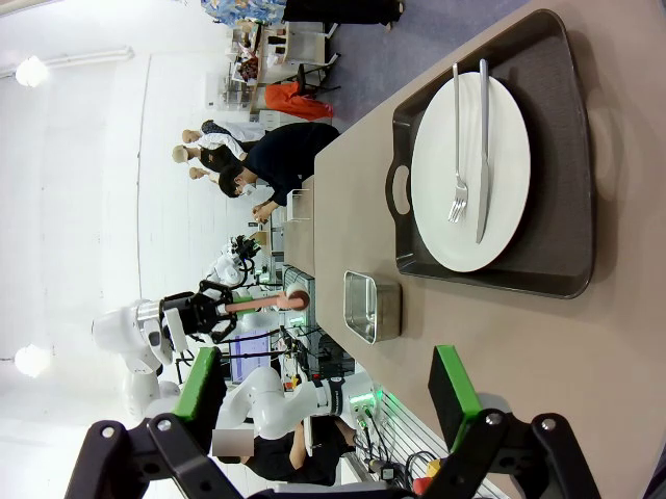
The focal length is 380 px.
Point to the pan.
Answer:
(374, 305)

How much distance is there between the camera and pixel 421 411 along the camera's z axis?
0.614 m

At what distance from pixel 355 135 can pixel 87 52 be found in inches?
182.31

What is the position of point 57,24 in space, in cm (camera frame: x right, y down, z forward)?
(-359.7, -301.1, 323.9)

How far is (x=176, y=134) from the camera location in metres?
3.981

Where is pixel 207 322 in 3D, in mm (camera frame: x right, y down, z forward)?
(-248, 131, 699)

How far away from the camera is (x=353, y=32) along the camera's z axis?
3.281 m

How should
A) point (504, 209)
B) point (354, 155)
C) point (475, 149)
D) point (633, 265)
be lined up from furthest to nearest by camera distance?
point (354, 155), point (475, 149), point (504, 209), point (633, 265)

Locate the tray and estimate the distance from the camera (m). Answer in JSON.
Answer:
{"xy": [567, 156], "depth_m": 0.319}

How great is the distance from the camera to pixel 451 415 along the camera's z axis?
107 millimetres

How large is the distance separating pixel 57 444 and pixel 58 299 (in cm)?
193.2

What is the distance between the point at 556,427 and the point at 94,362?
4933 millimetres

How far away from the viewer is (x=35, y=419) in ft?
11.455

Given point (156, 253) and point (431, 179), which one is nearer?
point (431, 179)

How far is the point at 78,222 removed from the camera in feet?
12.138

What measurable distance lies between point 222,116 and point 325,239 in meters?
3.617

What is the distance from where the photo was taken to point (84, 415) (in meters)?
3.739

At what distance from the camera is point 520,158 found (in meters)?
0.361

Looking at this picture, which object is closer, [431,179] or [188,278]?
[431,179]
